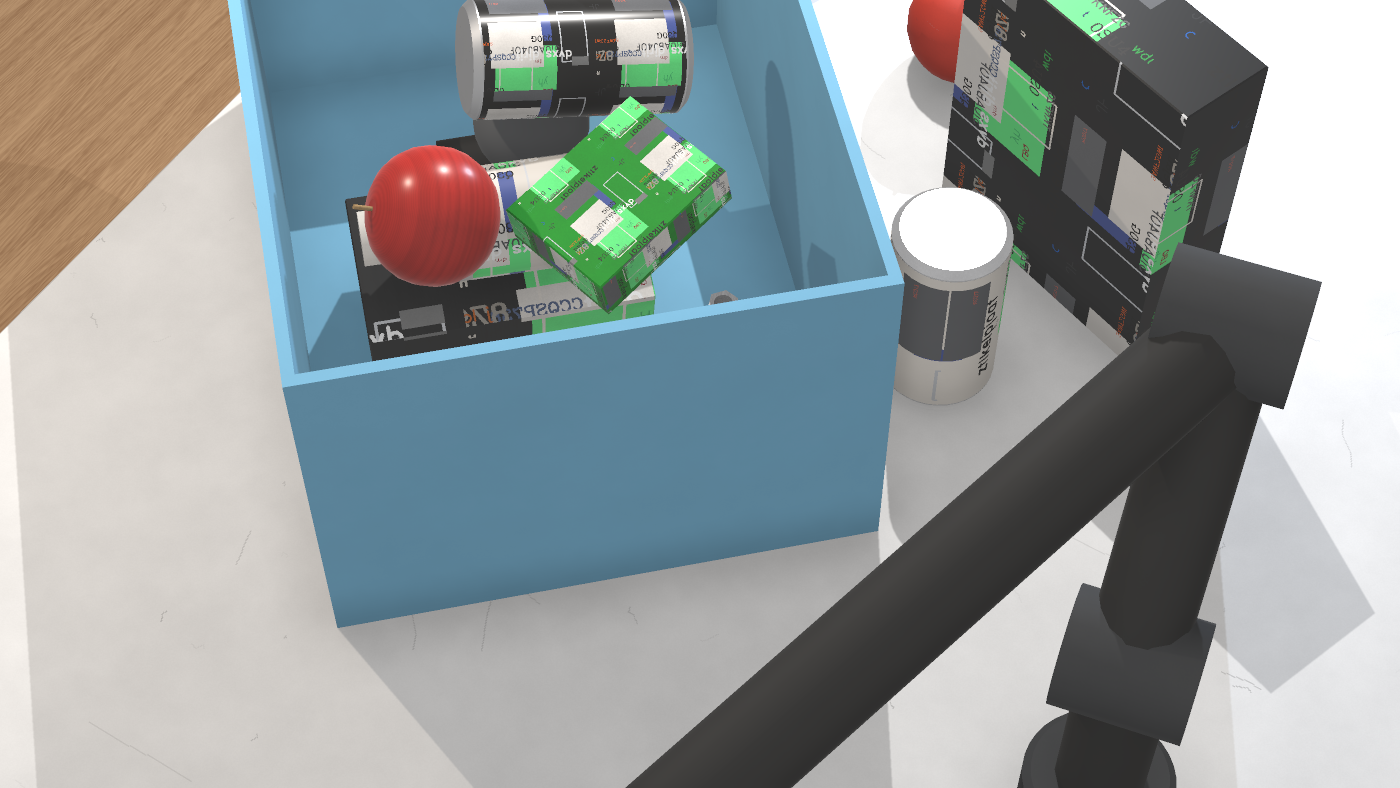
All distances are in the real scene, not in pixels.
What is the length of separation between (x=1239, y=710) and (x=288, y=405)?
0.523 m

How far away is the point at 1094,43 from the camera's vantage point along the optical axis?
4.308 ft

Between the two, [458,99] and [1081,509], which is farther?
[458,99]

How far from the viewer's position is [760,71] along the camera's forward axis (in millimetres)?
1475

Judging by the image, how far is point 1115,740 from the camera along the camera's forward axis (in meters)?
1.186

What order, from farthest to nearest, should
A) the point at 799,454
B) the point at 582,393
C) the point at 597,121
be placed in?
the point at 597,121, the point at 799,454, the point at 582,393

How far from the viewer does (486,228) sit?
1.286 m

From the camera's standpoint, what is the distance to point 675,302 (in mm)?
1477

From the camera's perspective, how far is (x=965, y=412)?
1434 millimetres

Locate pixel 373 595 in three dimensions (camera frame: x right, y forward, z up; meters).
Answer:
(-0.173, 1.332, -0.107)

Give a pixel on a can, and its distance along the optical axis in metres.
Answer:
[572,57], 1.353 metres

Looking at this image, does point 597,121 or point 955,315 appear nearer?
point 955,315

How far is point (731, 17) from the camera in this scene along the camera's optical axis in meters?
1.547

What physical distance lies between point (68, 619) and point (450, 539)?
221mm

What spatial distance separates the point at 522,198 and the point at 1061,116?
0.300m

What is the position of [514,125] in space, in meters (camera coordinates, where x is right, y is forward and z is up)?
(-0.104, 1.410, 0.151)

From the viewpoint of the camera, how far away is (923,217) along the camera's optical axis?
4.464 ft

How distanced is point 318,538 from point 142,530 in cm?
15.7
